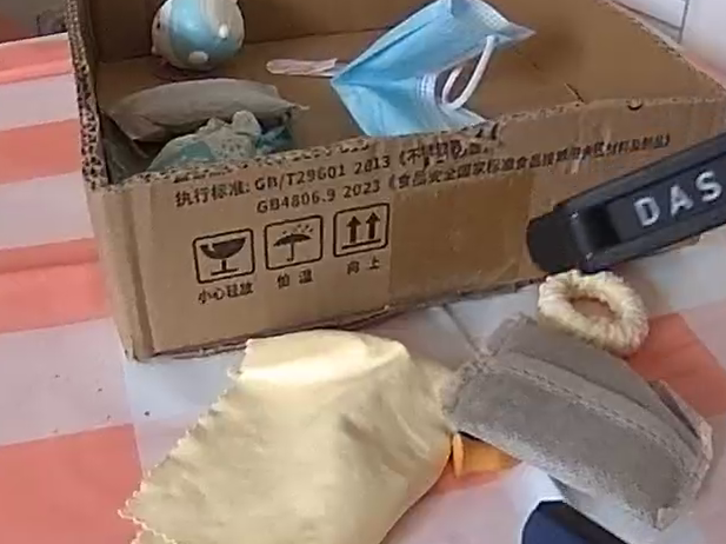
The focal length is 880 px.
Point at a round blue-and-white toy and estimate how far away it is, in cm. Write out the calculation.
Position in the image: (198, 27)
Endpoints: (152, 27), (244, 27)
Span in the image = 244 - 152 = 92 px
True span: about 4.8 cm
Distance from the camera = focal length * true span / span in the image = 880 * 4.8 / 92 = 45.9 cm
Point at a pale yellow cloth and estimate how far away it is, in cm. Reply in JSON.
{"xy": [282, 489], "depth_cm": 26.3}
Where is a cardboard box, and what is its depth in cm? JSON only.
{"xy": [341, 229], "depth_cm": 29.5}
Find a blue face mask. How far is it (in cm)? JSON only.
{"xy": [400, 85], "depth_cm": 38.2}
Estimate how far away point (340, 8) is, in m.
0.500
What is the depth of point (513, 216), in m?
0.309
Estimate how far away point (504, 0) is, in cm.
47.9
